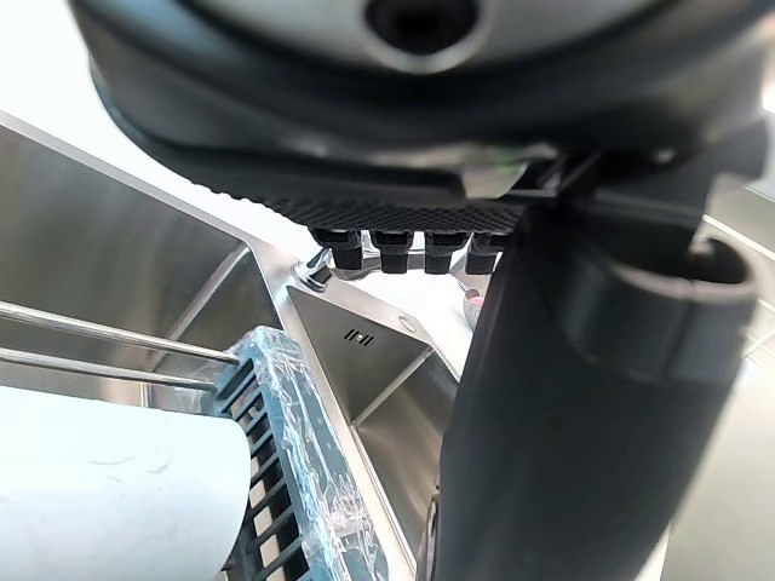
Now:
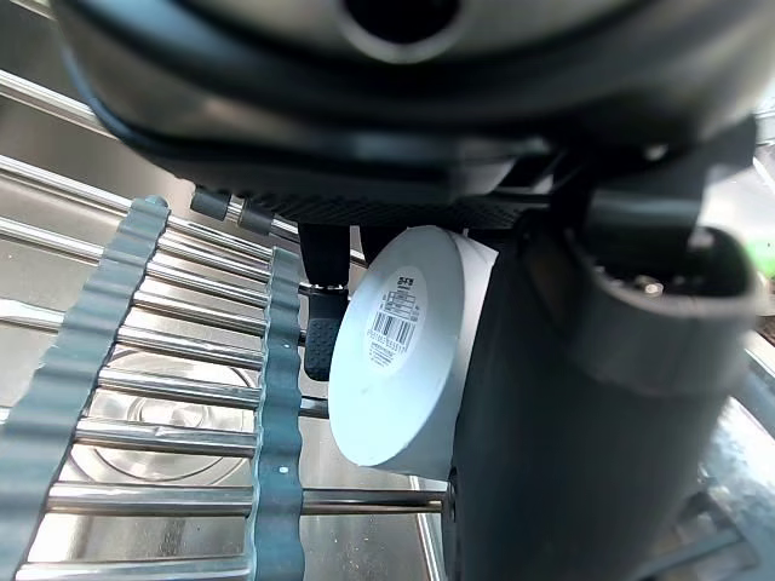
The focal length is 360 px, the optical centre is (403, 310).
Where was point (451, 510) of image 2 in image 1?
on the gripper
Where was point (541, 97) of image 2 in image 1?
on the gripper
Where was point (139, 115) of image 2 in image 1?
on the gripper
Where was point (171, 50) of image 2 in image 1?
on the gripper
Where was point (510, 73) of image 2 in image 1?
on the gripper
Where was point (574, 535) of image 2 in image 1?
on the gripper
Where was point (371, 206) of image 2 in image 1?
on the gripper
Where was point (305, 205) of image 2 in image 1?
on the gripper
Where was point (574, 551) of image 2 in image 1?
on the gripper
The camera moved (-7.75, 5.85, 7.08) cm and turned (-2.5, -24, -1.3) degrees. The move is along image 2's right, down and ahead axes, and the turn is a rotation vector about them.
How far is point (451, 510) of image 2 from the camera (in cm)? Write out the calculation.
Match in image 1: it moves with the camera, so can't triangulate
Depth ≈ 7.3 cm
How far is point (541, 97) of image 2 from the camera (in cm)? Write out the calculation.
Match in image 1: it moves with the camera, so can't triangulate
Depth ≈ 4.2 cm
